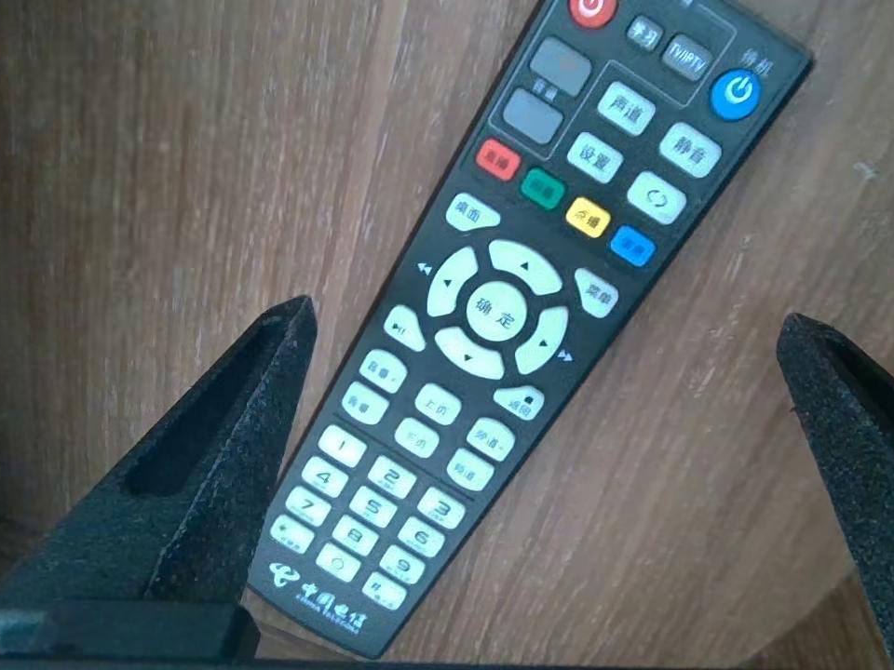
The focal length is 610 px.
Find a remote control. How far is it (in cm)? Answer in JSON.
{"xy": [643, 87], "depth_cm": 11.2}
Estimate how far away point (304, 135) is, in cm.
14.4
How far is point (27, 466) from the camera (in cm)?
20.2
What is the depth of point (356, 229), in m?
0.150
